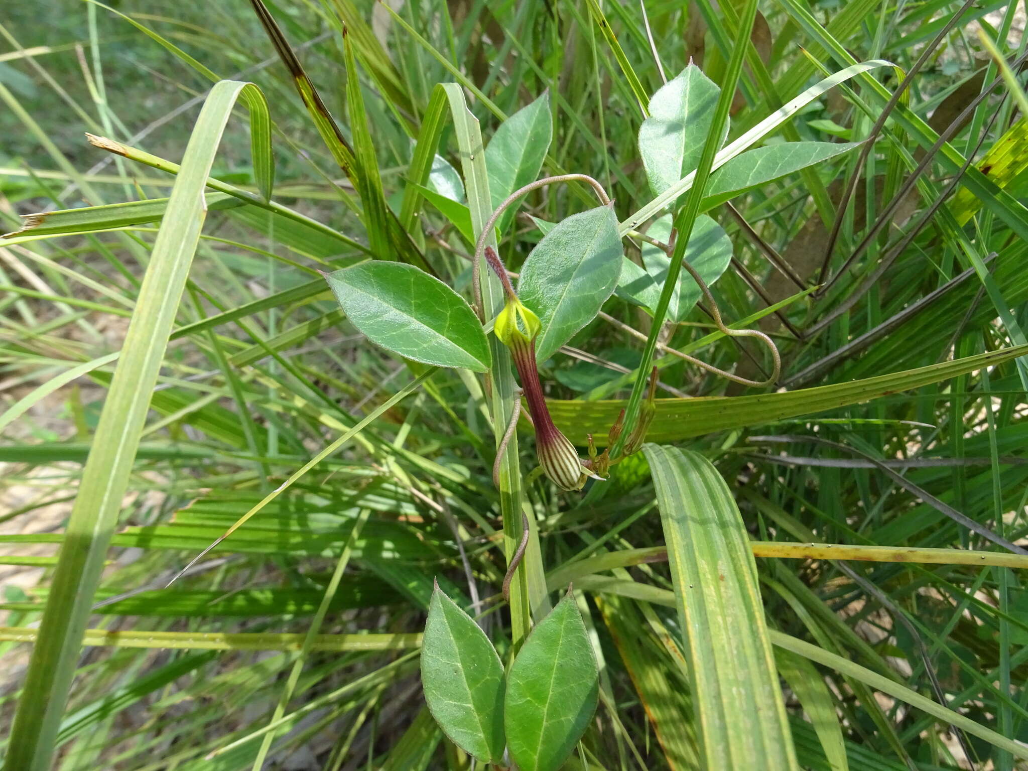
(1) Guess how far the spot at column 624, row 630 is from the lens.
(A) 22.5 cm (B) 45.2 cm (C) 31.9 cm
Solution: A
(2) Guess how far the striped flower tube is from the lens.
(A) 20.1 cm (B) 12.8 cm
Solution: B
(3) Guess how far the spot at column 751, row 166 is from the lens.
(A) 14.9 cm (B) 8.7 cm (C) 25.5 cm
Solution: A
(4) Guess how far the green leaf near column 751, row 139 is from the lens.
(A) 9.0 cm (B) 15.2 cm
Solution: B
